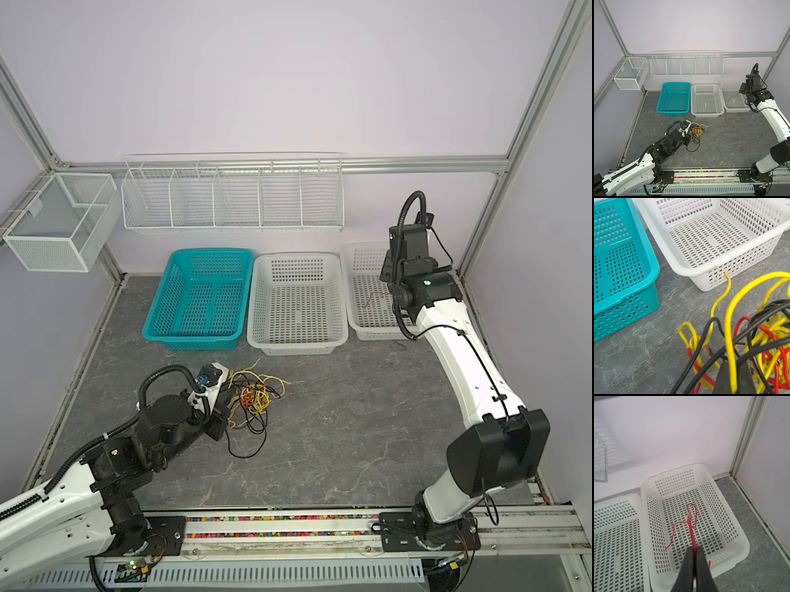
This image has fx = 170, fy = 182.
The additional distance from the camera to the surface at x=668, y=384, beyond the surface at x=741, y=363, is 20.4 cm.
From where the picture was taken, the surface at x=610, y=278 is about 45.6 cm away.
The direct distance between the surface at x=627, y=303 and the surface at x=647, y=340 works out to 7.8 cm.
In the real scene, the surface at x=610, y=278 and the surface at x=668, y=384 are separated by 28.4 cm, point to point.
